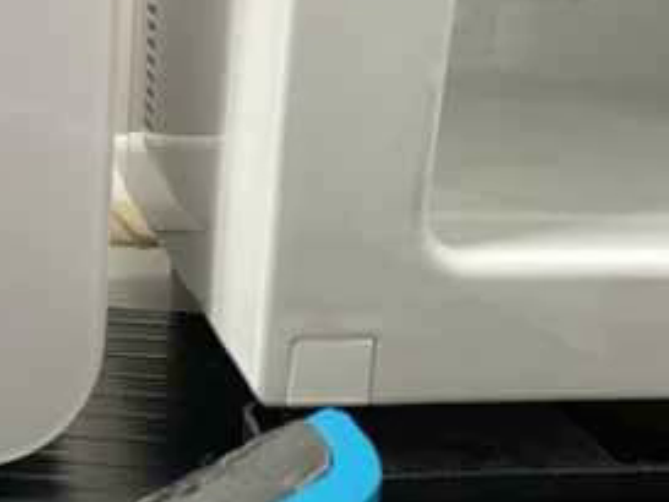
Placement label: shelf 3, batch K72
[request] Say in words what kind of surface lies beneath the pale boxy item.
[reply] The pale boxy item is above a dark, black surface.
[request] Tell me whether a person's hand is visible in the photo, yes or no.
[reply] No, there is no person's hand visible in the photo.
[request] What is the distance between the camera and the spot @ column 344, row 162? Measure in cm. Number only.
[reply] 24.4
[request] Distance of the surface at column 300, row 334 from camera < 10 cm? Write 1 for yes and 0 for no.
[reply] 0
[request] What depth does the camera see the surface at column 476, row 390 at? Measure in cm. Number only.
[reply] 26.5
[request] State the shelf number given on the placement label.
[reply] The placement label gives shelf 3.
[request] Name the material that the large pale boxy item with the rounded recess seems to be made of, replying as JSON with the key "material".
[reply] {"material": "plastic"}
